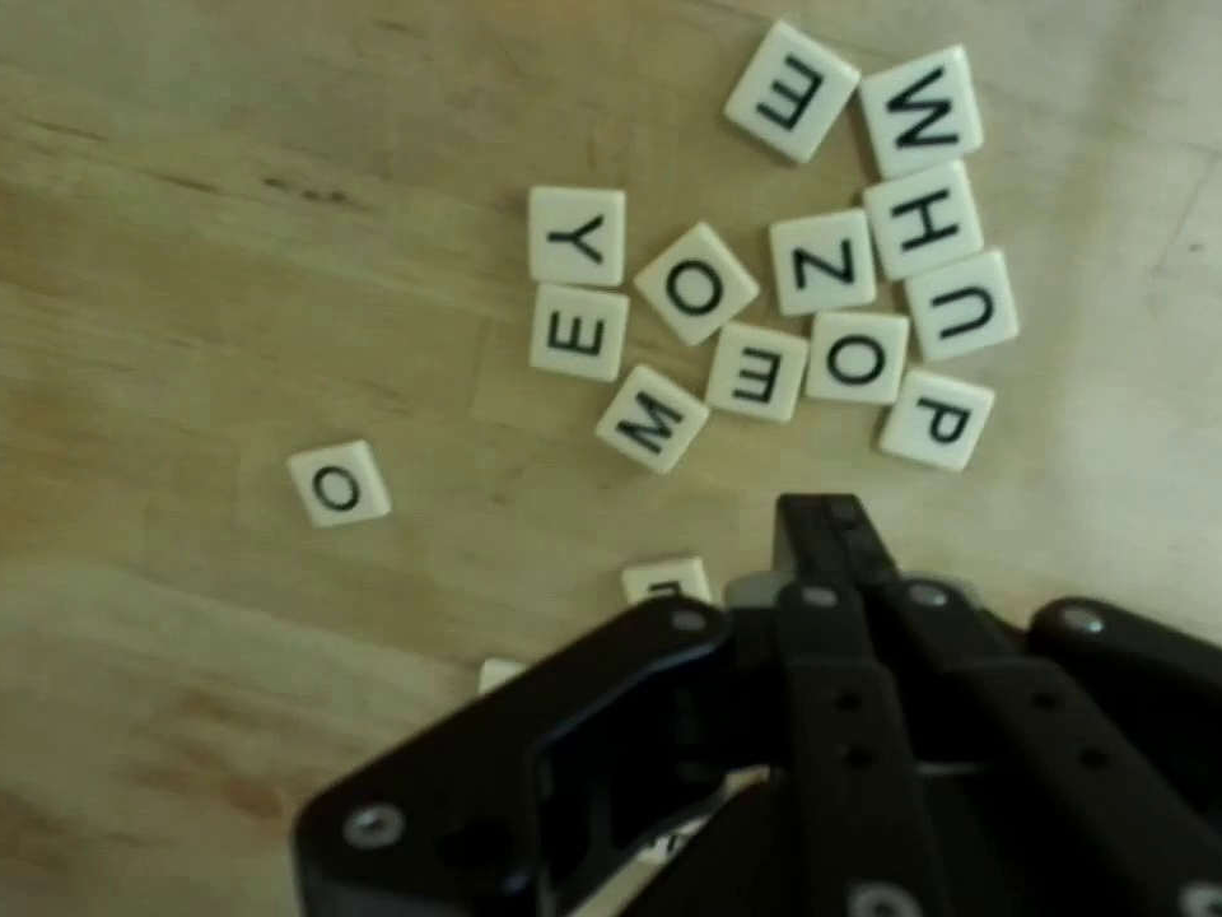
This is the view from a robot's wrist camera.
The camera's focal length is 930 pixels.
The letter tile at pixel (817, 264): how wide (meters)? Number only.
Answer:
0.019
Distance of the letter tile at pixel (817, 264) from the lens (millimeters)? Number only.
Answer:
182
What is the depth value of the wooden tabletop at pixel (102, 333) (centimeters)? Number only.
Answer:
20.9
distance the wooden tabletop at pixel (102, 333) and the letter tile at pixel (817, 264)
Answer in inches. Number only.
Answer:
6.2
